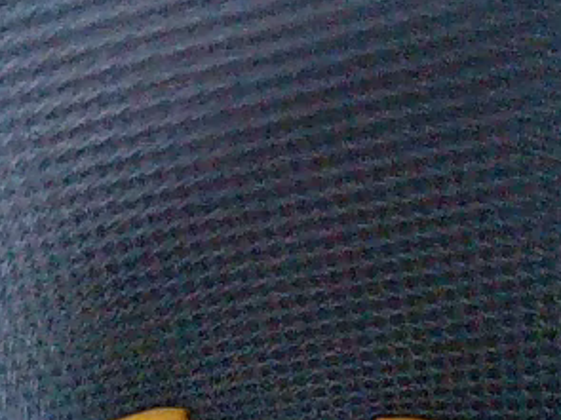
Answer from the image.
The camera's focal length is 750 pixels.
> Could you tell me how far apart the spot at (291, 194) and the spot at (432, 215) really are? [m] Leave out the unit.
0.015
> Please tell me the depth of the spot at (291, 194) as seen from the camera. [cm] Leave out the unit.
8.2
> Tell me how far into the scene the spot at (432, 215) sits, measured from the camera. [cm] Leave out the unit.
8.0
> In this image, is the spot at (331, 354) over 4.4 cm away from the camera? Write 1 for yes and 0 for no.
1
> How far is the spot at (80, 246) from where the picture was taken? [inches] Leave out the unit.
3.4
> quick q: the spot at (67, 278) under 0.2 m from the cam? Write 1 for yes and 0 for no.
1
